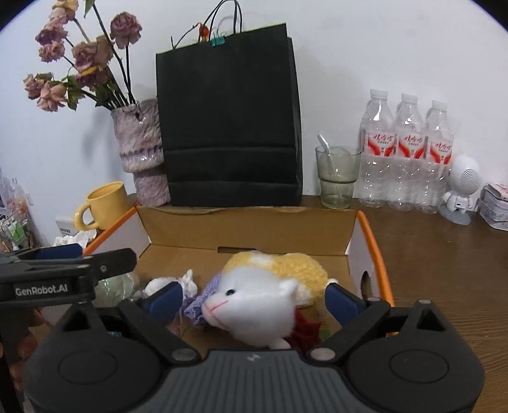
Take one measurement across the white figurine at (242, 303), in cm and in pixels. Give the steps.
True span ≈ 5.9 cm
Edges: (208, 297), (294, 314)
Span in the image = √((294 - 208)² + (314 - 297)²) = 88 px
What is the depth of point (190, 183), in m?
0.438
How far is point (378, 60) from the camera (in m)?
0.312
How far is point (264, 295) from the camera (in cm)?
14.7
